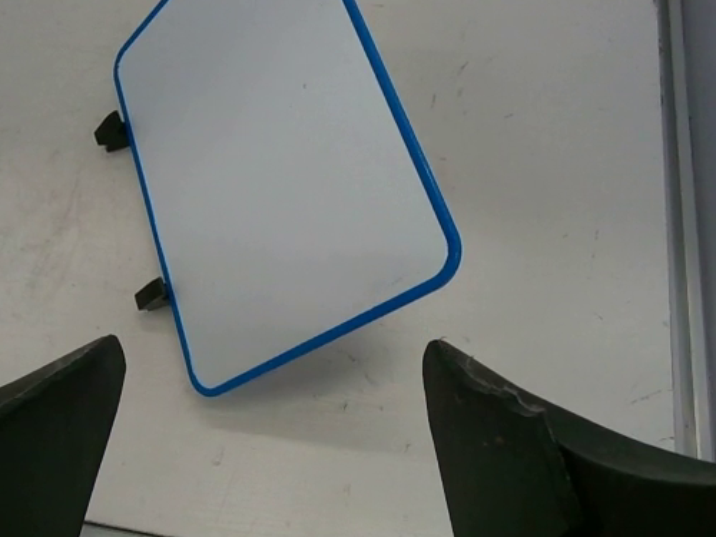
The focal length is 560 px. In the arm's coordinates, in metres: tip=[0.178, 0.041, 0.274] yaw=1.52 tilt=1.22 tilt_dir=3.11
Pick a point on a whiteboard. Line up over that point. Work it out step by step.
Whiteboard: at (300, 218)
Spot straight below the gripper: (306, 433)
Offset right in the picture: about 0.000 m
Offset up in the picture: about 0.115 m
Picture right, in the arm's axes = (cos(yaw), sin(yaw)) = (cos(1.52), sin(1.52)) = (0.051, 0.999)
Picture up, in the arm's axes = (-sin(yaw), cos(yaw)) = (-0.999, 0.051)
Move = offset right * picture right + offset up * picture up = 0.000 * (0.051, 0.999) + 0.115 * (-0.999, 0.051) = (-0.115, 0.006) m
Goal = tip + move = (0.178, 0.041) + (-0.115, 0.006) = (0.063, 0.047) m
Distance to move = sqrt((-0.115)^2 + 0.006^2) = 0.115 m
Lined up before moving (within 0.02 m)? 0.115 >= 0.02, so no
